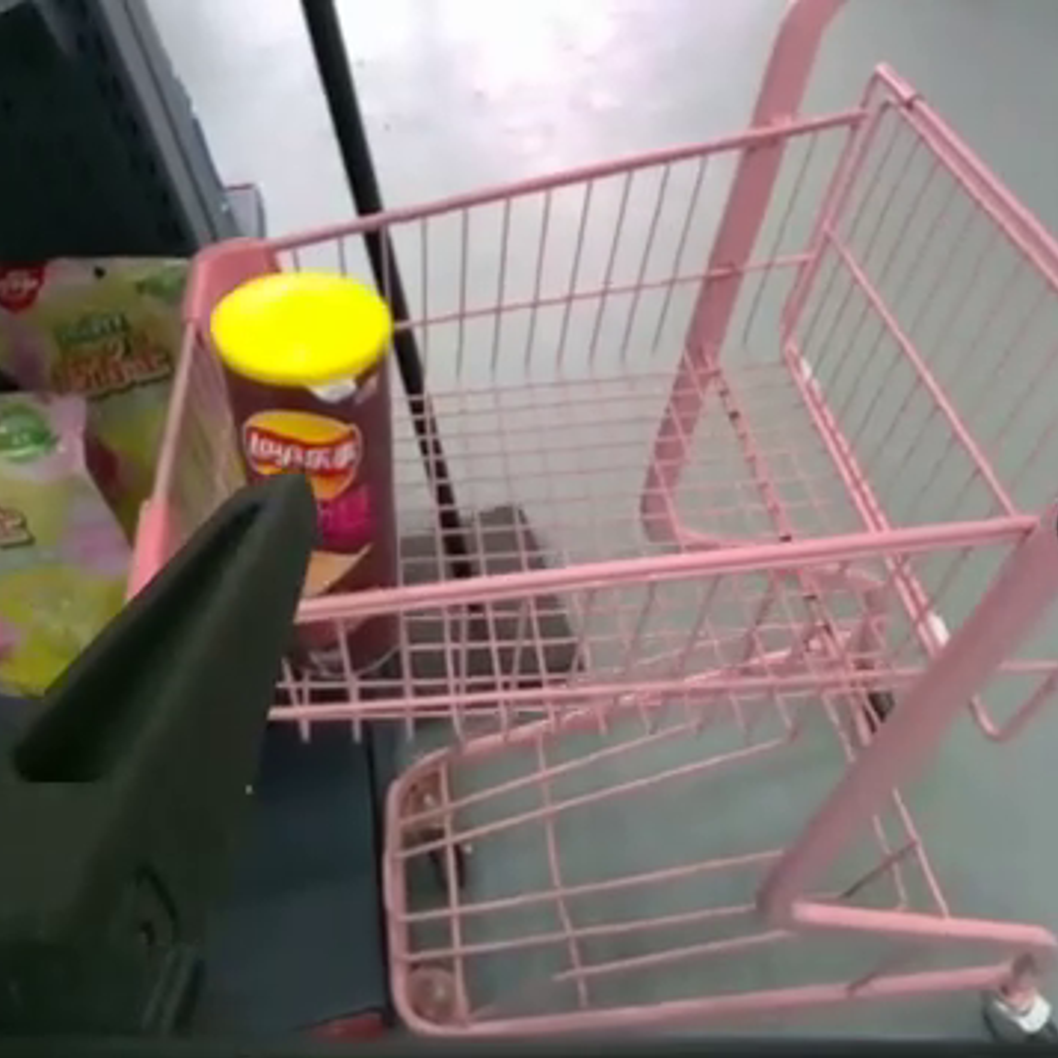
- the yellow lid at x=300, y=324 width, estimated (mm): 67
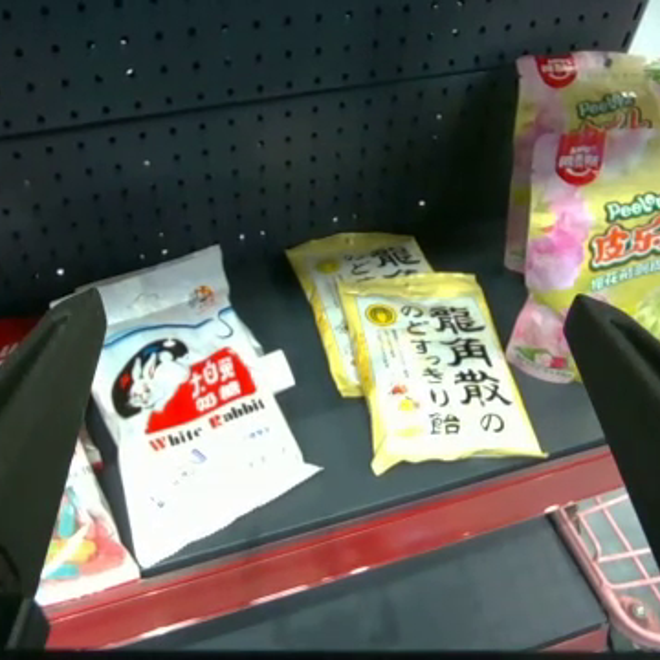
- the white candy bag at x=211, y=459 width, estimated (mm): 116
